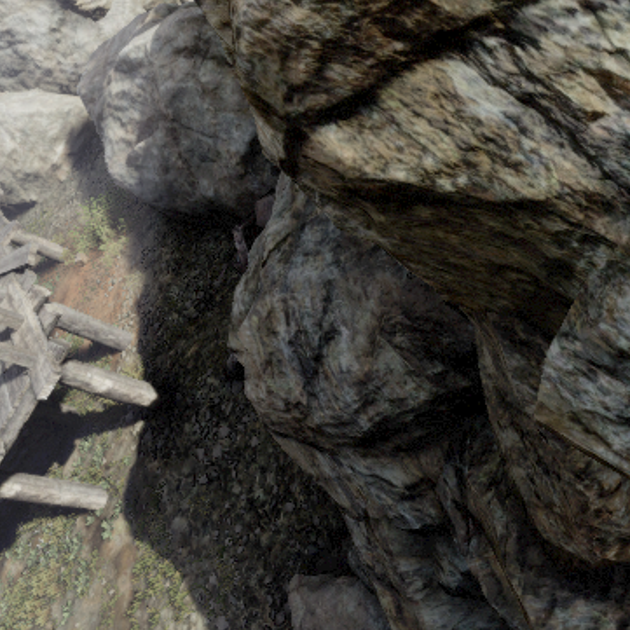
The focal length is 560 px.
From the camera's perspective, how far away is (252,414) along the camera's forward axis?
9.29m

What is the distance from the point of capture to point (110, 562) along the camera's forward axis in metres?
10.3

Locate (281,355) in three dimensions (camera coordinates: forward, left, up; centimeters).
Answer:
(555, 30, -37)

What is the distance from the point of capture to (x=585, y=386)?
4.53ft

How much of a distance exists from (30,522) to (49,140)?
1065cm

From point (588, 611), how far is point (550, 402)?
2.08 m

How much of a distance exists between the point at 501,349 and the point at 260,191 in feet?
26.1

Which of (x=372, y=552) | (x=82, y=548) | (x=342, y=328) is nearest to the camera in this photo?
(x=342, y=328)

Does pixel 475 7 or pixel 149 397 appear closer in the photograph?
pixel 475 7

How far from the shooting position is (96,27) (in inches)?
618

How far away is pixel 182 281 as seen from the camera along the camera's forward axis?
466 inches

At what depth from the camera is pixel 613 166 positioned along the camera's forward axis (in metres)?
1.12

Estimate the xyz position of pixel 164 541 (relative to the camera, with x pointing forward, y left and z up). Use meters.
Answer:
(9.62, 2.39, -3.63)

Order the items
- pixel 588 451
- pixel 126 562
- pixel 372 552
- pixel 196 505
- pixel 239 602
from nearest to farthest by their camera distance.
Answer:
pixel 588 451
pixel 372 552
pixel 239 602
pixel 196 505
pixel 126 562

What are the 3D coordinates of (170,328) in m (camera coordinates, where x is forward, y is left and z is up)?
(11.39, 2.83, -0.22)

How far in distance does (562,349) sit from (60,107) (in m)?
18.2

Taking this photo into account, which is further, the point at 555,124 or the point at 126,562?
the point at 126,562

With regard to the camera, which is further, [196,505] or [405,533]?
[196,505]

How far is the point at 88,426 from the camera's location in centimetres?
1209

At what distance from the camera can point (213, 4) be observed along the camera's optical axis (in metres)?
1.68

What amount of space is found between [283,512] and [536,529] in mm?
5668

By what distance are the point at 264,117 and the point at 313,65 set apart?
33 centimetres

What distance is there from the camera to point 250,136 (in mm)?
9560
